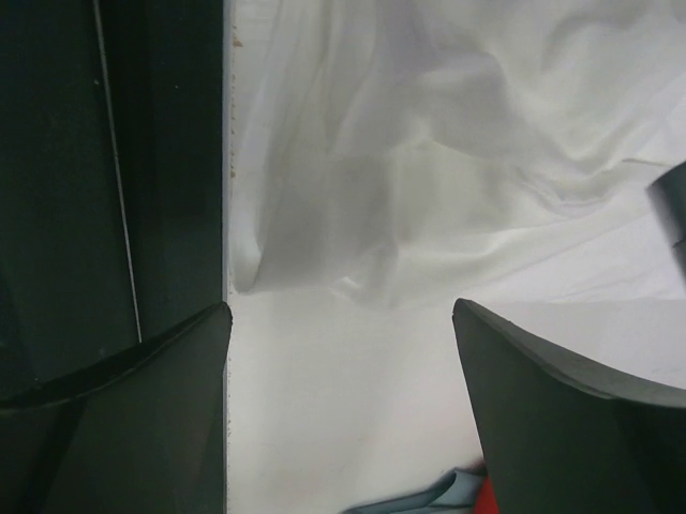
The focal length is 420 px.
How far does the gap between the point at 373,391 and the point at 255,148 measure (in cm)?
16.8

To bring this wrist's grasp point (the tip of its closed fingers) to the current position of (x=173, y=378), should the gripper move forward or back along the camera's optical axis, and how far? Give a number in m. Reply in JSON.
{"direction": "back", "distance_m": 0.048}

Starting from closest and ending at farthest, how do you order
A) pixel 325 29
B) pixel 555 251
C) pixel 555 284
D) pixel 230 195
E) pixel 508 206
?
1. pixel 325 29
2. pixel 230 195
3. pixel 508 206
4. pixel 555 251
5. pixel 555 284

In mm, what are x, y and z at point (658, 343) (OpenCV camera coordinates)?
(280, 72, 369)

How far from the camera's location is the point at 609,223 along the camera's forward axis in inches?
9.13

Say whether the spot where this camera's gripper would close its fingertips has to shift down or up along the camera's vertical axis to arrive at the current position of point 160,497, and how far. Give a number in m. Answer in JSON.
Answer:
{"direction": "down", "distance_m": 0.036}

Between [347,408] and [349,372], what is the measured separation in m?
0.033

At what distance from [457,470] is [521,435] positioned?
311mm

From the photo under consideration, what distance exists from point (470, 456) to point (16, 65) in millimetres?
386

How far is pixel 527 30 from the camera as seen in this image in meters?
0.161

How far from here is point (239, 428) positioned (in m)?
0.232

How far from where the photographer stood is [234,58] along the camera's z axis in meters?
0.133

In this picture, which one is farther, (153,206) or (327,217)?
(327,217)

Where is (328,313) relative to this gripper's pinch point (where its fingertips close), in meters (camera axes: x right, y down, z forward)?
(-0.006, 0.007, 0.057)

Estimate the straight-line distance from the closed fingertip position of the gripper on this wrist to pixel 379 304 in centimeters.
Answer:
6.9

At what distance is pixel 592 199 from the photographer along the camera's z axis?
0.213 meters

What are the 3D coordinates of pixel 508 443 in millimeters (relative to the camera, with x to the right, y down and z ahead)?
(40, 44, 102)

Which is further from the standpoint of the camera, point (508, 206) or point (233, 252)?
point (508, 206)

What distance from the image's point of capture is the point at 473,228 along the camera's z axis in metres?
0.209

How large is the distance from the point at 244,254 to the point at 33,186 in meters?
0.073

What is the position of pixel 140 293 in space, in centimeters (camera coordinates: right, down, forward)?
(-8.1, 1.2, 16.6)

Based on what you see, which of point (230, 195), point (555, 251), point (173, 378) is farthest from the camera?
point (555, 251)

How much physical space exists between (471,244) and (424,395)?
118mm

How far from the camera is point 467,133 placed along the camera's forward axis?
0.583 feet

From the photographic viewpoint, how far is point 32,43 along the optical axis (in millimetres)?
113

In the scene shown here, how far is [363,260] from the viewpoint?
19.6 centimetres
